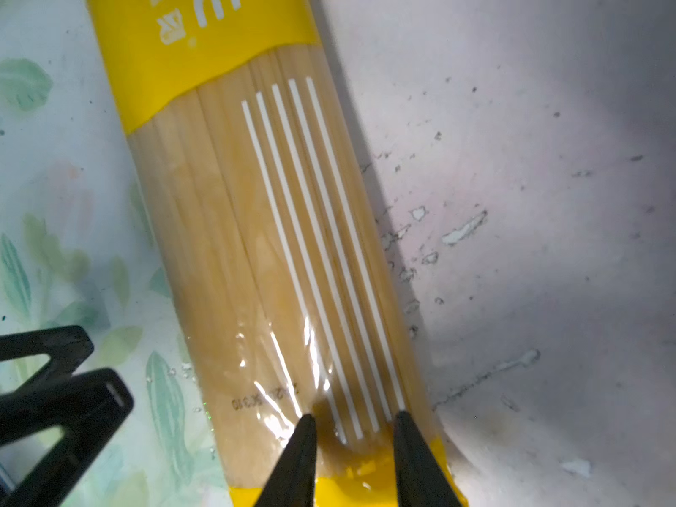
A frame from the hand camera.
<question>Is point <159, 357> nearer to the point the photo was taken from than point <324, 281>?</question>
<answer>No.</answer>
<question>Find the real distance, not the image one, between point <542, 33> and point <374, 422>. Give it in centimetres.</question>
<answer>12.4 centimetres.</answer>
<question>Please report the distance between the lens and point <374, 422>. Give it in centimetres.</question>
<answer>8.9 centimetres.</answer>
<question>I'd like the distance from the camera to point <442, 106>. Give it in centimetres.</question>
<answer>9.6 centimetres.</answer>
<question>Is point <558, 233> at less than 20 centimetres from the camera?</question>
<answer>Yes.</answer>
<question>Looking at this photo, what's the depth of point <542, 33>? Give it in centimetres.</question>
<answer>8.7 centimetres.</answer>
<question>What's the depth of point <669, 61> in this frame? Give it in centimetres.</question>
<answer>7.7 centimetres.</answer>
